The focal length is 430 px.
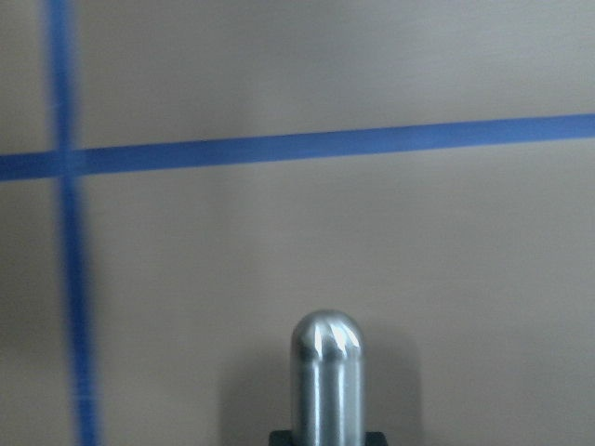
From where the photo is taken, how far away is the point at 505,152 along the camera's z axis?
160 millimetres

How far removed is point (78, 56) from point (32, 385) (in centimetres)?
12.5

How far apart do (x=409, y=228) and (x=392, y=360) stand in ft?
0.167

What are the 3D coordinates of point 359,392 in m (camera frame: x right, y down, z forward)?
(0.022, 0.060, 0.156)

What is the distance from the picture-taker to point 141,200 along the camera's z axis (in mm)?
160

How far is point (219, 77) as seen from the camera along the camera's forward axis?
15.6cm

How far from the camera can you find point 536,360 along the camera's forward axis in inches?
6.54

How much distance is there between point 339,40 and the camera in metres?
0.155

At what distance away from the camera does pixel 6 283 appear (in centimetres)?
16.2

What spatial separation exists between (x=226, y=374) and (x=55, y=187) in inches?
3.72

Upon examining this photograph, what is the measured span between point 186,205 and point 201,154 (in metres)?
0.020

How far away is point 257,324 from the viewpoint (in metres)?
0.163

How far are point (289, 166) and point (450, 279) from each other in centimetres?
7.4

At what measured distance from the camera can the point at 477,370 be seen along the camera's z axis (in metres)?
0.166

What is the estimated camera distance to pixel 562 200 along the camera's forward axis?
16.2 centimetres

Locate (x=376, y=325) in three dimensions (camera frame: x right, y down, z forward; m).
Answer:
(0.030, 0.038, 0.164)

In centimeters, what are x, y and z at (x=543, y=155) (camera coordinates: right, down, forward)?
(9.1, -2.6, 16.0)
